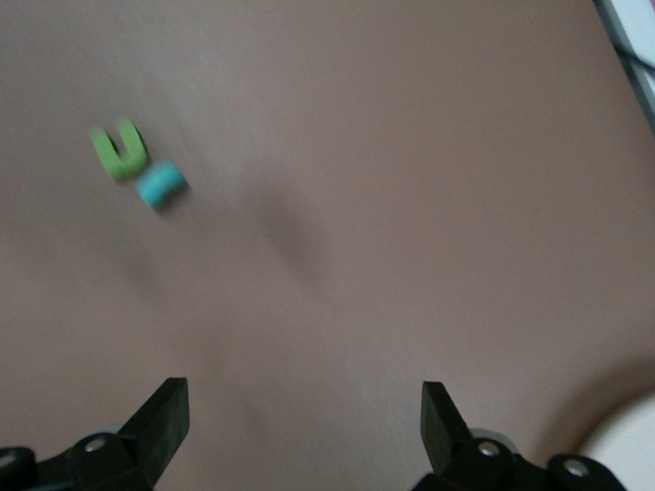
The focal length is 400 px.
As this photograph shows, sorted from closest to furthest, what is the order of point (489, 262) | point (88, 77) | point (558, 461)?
1. point (558, 461)
2. point (88, 77)
3. point (489, 262)

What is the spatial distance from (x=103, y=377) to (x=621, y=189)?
13.64 inches

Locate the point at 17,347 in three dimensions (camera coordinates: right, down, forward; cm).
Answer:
(-16.8, 5.2, 21.1)

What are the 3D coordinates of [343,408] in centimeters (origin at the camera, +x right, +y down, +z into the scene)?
(0.8, 9.7, 24.2)

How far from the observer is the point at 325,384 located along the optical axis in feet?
0.79

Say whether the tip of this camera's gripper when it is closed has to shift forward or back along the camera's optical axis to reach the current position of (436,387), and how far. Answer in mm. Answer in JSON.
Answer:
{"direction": "back", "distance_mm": 23}

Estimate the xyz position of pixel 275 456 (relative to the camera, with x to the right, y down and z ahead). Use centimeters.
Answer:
(-3.3, 12.4, 23.6)

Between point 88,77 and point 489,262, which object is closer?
point 88,77

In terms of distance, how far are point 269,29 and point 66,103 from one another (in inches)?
4.67

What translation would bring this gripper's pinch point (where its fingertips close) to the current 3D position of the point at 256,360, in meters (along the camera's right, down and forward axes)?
(-0.033, 0.003, 0.068)

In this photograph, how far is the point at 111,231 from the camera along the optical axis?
21.7cm

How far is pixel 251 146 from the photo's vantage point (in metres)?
0.23

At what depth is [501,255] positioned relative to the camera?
255 millimetres

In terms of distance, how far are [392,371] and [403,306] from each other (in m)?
0.04

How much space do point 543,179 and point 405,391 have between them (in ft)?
0.54

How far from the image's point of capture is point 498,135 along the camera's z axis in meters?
0.25

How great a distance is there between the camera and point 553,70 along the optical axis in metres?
0.26

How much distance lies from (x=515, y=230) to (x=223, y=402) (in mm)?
210

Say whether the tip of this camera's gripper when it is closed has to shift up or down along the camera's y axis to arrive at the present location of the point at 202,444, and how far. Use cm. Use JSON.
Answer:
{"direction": "down", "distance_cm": 5.1}

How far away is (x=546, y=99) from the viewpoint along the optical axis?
0.26 m

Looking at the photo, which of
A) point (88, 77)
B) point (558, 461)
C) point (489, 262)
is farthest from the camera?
point (489, 262)

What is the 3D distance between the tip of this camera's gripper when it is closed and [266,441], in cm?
9.2

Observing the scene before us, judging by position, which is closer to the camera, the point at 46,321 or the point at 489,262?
the point at 46,321

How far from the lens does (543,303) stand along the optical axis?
26.1 cm

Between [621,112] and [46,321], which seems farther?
[621,112]

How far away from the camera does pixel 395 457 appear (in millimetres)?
249

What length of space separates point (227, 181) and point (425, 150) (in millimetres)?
120
